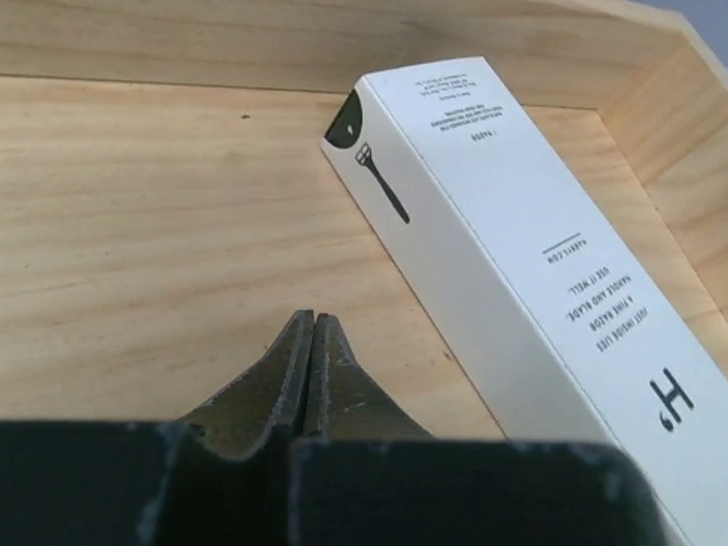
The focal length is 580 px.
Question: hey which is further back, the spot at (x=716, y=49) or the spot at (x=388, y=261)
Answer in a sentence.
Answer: It's the spot at (x=716, y=49).

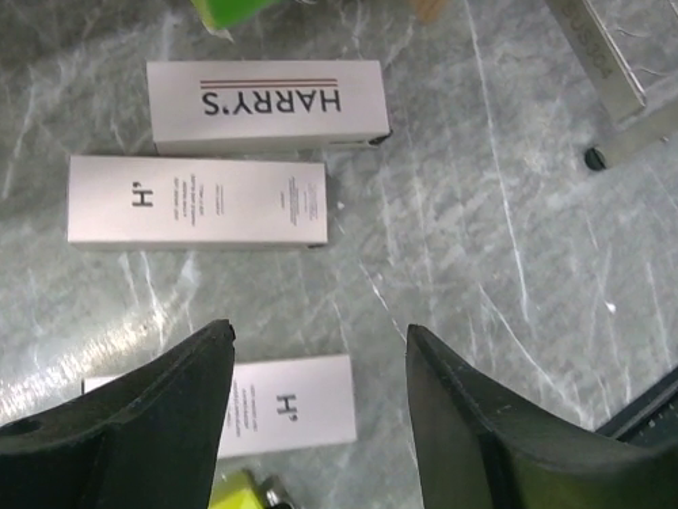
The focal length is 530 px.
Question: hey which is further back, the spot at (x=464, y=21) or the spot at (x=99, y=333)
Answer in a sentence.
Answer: It's the spot at (x=464, y=21).

